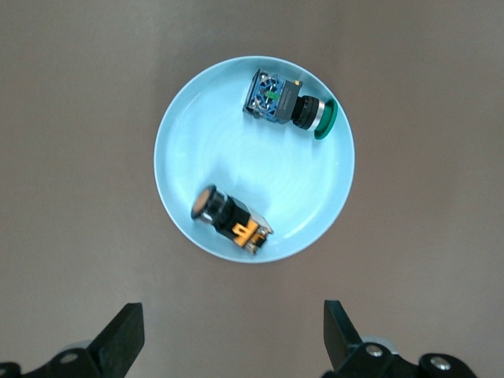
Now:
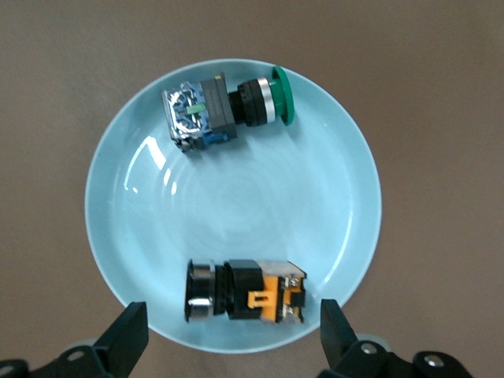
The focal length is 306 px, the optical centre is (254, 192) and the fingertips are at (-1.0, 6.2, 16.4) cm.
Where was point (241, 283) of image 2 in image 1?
[236, 216]
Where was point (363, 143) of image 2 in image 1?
[350, 176]
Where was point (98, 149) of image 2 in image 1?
[194, 77]
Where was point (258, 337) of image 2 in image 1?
[222, 248]
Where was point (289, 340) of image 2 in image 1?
[237, 260]
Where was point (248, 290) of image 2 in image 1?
[237, 221]
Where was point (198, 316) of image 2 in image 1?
[201, 220]
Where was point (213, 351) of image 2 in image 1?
[193, 242]
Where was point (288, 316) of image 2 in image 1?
[248, 248]
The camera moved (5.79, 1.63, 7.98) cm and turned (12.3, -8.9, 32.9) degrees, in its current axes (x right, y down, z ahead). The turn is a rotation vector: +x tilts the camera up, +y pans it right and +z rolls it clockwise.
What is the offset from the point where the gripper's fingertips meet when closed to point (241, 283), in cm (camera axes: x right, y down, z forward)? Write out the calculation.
Match in image 1: (236, 216)
Lens distortion: small
Corrected for the turn = (236, 216) rotated by (-12.3, 8.9, -32.9) degrees = (317, 274)
Disparity in x = 317 - 241 = 76 px
Pixels from centre = 317 - 254 = 63 px
Depth = (focal length * move right - pixels from centre * move ahead) / disparity = (306 * 5.79 - 63 * 7.98) / 76 = (1771.74 - 502.74) / 76 = 1269 / 76 = 16.7 cm
Right of the camera = (x - centre x) * depth / focal length = (241 - 254) * 16.7 / 306 = -0.7 cm
Down from the camera = (y - centre y) * depth / focal length = (283 - 192) * 16.7 / 306 = 5.0 cm
Offset = (right, down, depth) - fingertips = (-0.7, 5.0, 16.7) - (-1.0, 6.2, 16.4) = (0.3, -1.2, 0.3) cm
Between the fingers? maybe
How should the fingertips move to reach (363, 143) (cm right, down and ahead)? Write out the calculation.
Match in image 1: (350, 176)
Lens distortion: small
Corrected for the turn = (350, 176) rotated by (-12.3, 8.9, -32.9) degrees = (395, 173)
Disparity in x = 395 - 363 = 32 px
Pixels from centre = 395 - 254 = 141 px
Depth = (focal length * move right - pixels from centre * move ahead) / disparity = (306 * 5.79 - 141 * 7.98) / 32 = (1771.74 - 1125.18) / 32 = 646.56 / 32 = 20.2 cm
Right of the camera = (x - centre x) * depth / focal length = (363 - 254) * 20.2 / 306 = 7.2 cm
Down from the camera = (y - centre y) * depth / focal length = (143 - 192) * 20.2 / 306 = -3.2 cm
Offset = (right, down, depth) - fingertips = (7.2, -3.2, 20.2) - (-1.0, 6.2, 16.4) = (8.2, -9.4, 3.8) cm
Between the fingers? no
